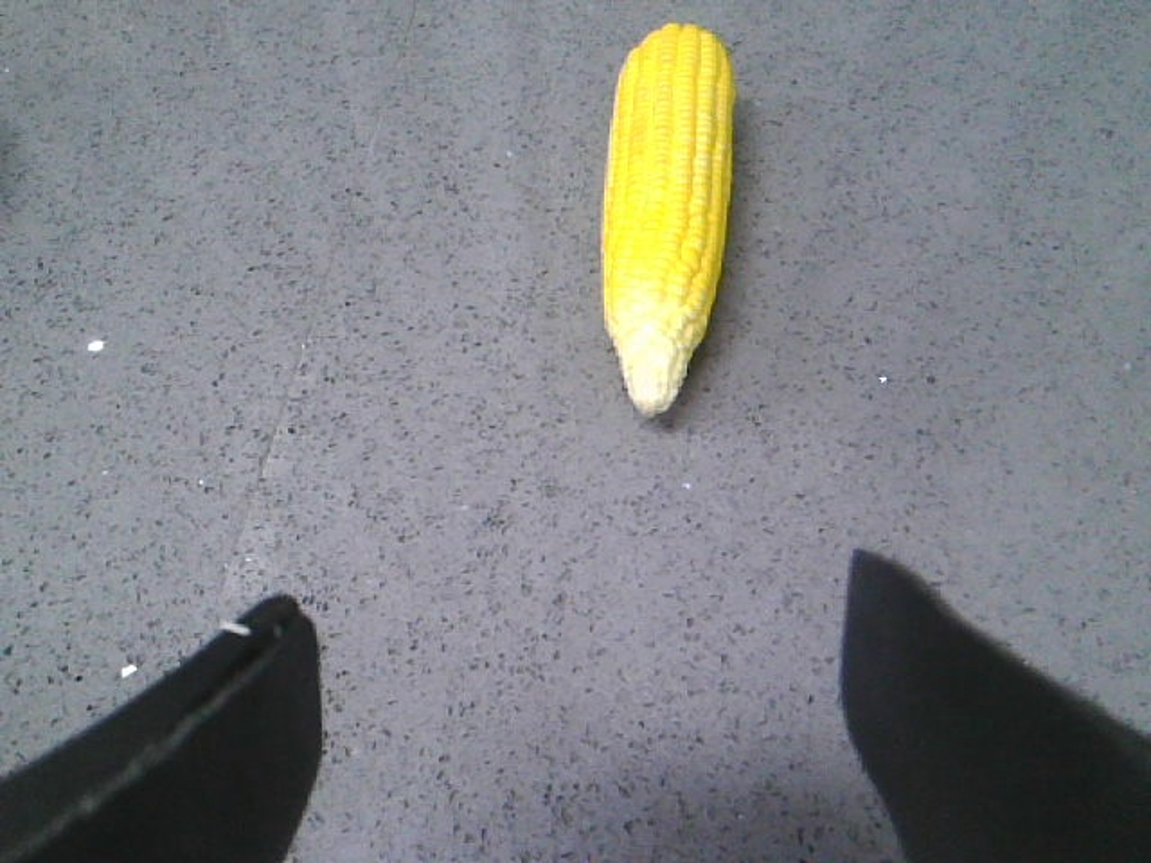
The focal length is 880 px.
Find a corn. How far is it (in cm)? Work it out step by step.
Location: (669, 151)
Opposite edges: (604, 216), (726, 224)
Size in the image = sqrt((726 - 604)^2 + (224 - 216)^2) = 122 px
Real size ≈ 4.5 cm
Distance = focal length * real size / size in the image = 880 * 4.5 / 122 = 32.5 cm
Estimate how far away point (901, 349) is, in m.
0.34
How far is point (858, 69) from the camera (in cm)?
43.0
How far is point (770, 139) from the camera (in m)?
0.40
